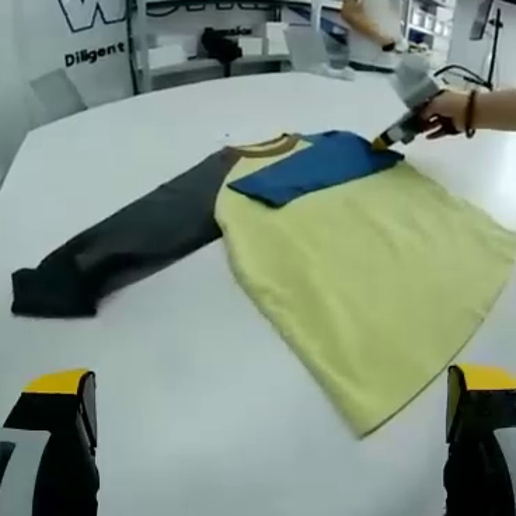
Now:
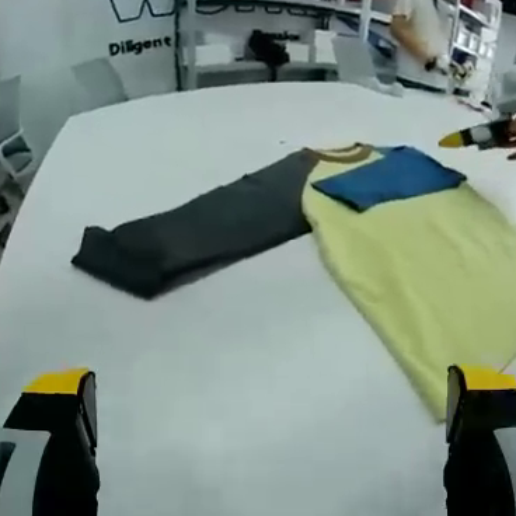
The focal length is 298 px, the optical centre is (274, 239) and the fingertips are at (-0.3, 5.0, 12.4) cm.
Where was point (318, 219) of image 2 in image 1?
[228, 222]
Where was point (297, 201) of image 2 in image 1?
[212, 204]
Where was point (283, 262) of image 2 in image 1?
[196, 270]
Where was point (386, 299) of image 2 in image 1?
[294, 301]
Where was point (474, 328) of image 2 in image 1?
[405, 323]
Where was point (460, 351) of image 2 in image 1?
[386, 350]
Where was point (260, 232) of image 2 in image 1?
[171, 240]
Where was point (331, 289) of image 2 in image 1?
[239, 295]
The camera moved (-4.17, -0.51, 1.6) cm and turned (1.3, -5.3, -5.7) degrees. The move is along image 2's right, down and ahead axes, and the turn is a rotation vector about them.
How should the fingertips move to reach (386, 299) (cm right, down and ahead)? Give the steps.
Match in image 1: (294, 301)
Lens distortion: too large to triangulate
Estimated depth: about 25.8 cm
Right of the camera: about 10.3 cm
Down from the camera: about 5.5 cm
Offset = (right, down, depth) - fingertips = (10.3, 5.5, 25.8) - (-0.3, 5.0, 12.4) = (10.6, 0.5, 13.4) cm
If I closed now, would that point be between the fingertips? no
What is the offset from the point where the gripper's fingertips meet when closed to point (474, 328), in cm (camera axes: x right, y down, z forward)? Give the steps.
Match in image 1: (405, 323)
Lens distortion: too large to triangulate
Estimated depth: about 22.9 cm
Right of the camera: about 19.2 cm
Down from the camera: about 8.5 cm
Offset = (right, down, depth) - fingertips = (19.2, 8.5, 22.9) - (-0.3, 5.0, 12.4) = (19.5, 3.5, 10.5) cm
If I closed now, would that point be between the fingertips? no
